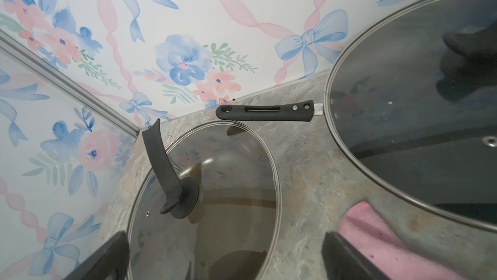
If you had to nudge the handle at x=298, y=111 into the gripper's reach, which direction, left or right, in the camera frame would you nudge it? left
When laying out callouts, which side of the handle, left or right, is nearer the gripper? left
